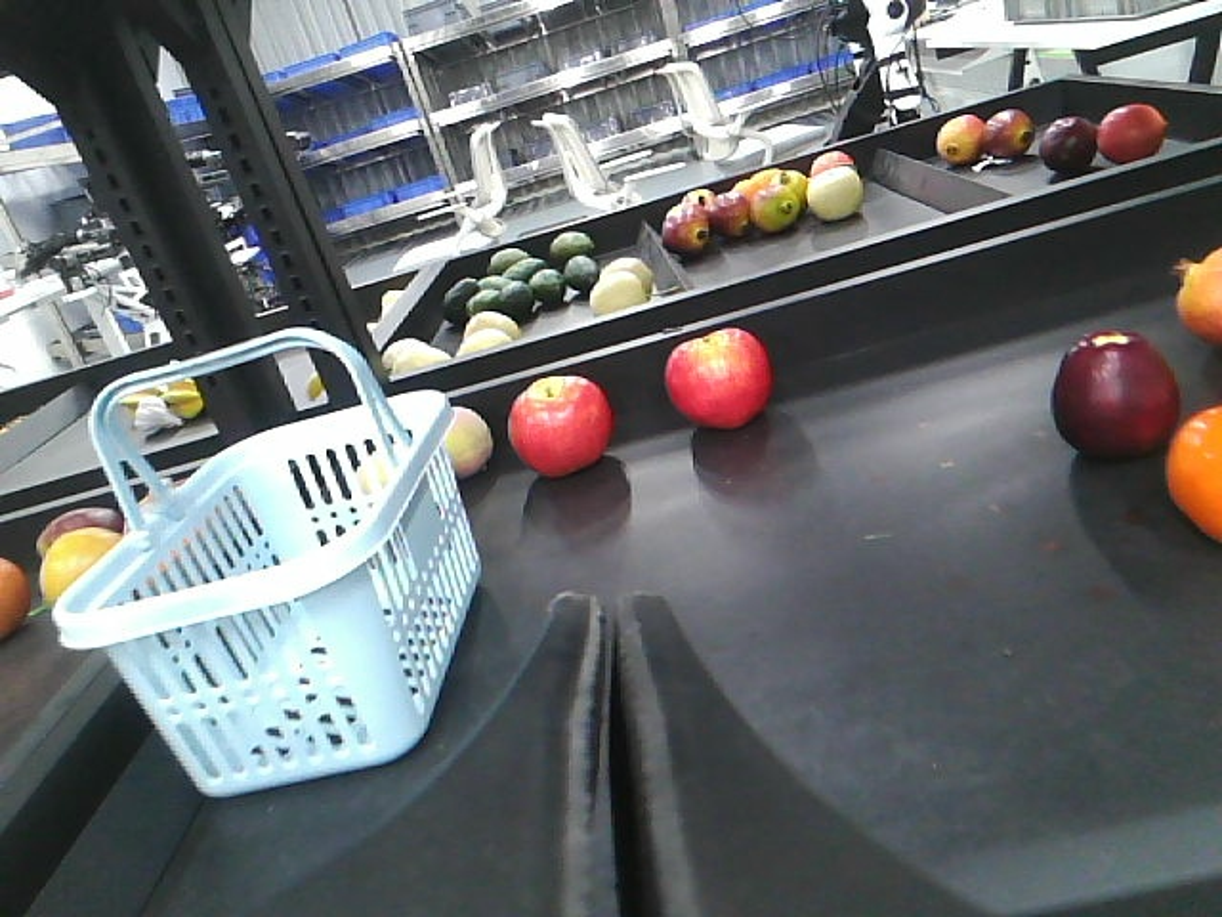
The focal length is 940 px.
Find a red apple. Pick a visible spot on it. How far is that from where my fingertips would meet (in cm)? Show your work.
Where the fingertips would meet: pixel (605, 668), depth: about 12.0 cm
Red apple: pixel (562, 421), depth: about 85.6 cm
Forward = object depth - fingertip depth = 85.6 - 12.0 = 73.6 cm
Right of the fingertips: about -3.9 cm
Down from the fingertips: about -4.1 cm
Distance = sqrt(forward^2 + right^2 + down^2) = sqrt(73.6^2 + (-3.9)^2 + (-4.1)^2) = 73.8 cm
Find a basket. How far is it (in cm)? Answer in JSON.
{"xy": [277, 602], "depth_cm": 49.7}
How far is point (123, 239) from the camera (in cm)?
96.7
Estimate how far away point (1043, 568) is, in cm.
55.9
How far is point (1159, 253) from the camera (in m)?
0.929
